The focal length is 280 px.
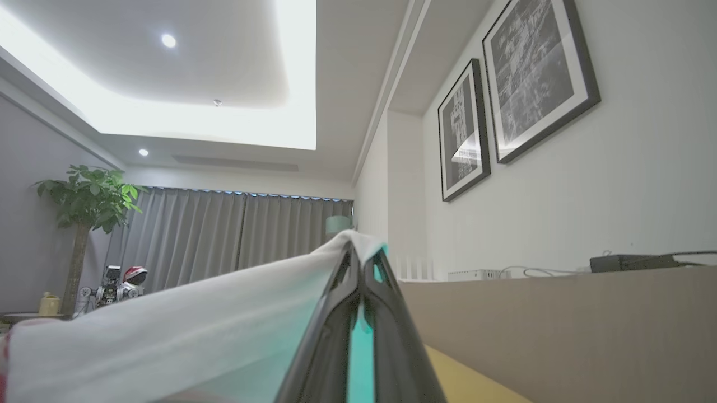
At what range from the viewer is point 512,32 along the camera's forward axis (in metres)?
1.052

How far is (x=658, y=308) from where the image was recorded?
1.176 feet

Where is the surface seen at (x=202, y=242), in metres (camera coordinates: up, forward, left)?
(-0.235, 3.541, 2.010)

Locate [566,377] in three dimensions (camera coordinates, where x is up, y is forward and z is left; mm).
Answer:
(-283, 497, -383)

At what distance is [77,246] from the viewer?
2661 millimetres

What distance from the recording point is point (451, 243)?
5.050 feet

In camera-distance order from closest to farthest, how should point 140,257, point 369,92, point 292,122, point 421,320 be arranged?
point 421,320, point 369,92, point 292,122, point 140,257

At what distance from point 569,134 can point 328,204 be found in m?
3.271

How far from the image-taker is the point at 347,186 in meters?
3.976

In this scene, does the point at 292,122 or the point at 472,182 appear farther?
the point at 292,122

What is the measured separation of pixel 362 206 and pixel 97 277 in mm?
3215

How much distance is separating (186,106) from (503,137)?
266.8 cm

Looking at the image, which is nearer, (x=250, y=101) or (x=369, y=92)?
(x=369, y=92)

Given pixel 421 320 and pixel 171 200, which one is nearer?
pixel 421 320

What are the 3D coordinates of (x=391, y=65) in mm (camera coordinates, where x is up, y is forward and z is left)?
(1010, 1746, -210)

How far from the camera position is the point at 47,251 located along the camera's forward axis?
2486 millimetres

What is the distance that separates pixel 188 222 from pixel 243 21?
2.734 m

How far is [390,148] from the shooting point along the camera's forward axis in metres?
1.983

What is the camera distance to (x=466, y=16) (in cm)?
127.6

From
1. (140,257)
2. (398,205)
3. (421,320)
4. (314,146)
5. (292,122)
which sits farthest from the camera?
(140,257)

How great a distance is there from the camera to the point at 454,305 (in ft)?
3.064

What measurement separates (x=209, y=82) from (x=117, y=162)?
232.4 cm

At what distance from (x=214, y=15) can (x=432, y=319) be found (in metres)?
2.067
